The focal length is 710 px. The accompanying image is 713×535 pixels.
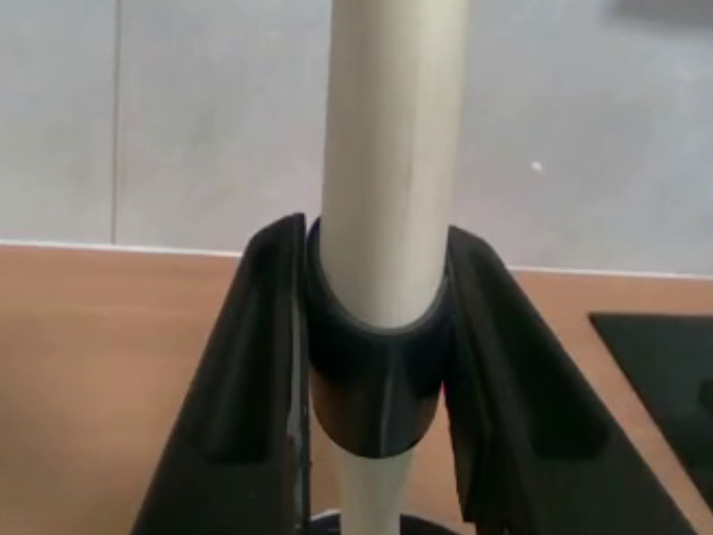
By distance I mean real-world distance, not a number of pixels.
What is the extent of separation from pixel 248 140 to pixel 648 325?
0.470 metres

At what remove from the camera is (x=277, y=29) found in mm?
611

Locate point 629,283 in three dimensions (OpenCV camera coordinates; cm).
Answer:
(34.2, 2.0, 90.7)

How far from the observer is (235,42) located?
61.1cm

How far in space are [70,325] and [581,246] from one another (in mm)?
601

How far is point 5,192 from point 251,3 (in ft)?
0.970

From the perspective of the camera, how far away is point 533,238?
0.858 meters

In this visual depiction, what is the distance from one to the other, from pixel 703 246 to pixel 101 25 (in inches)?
30.07

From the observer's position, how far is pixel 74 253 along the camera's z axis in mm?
666

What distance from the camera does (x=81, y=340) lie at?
0.588 metres

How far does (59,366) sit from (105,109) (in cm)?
23.1

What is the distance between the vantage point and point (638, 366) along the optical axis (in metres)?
0.689

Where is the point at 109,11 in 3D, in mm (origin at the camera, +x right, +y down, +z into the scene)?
(-202, -209, 568)

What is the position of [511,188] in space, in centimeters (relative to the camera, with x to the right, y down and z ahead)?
(17.1, -8.9, 79.7)

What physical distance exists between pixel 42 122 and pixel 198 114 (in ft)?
0.456

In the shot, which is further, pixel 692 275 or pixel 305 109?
pixel 692 275

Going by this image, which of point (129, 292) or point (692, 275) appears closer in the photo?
point (129, 292)

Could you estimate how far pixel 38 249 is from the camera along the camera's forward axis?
657 mm

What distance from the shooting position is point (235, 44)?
0.612 m

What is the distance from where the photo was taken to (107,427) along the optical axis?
1.743 ft
